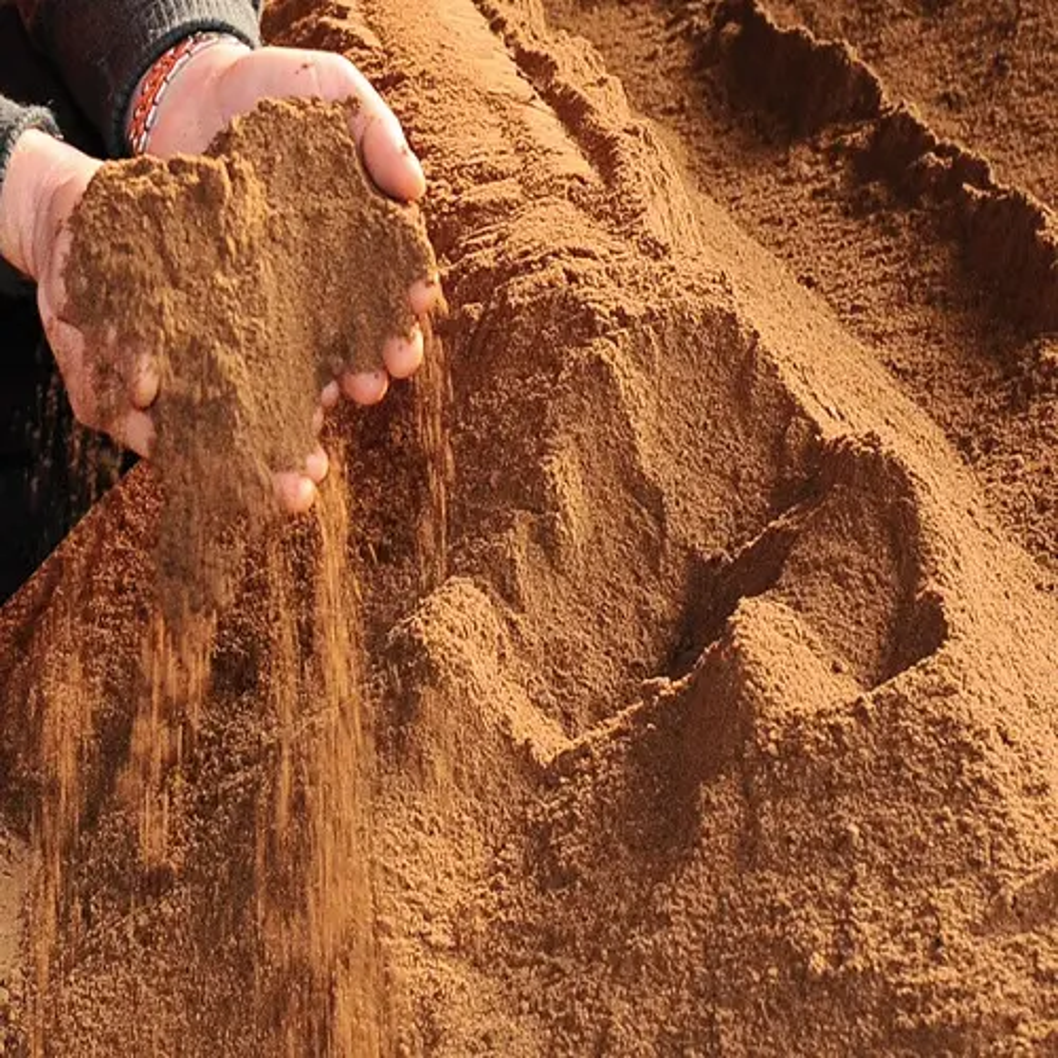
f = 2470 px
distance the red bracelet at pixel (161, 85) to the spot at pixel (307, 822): 360 mm
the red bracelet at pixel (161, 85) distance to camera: 1123 mm
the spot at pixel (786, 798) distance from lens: 914 mm
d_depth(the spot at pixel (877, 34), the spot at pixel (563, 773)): 351 mm
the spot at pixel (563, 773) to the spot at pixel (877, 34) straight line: 530 mm
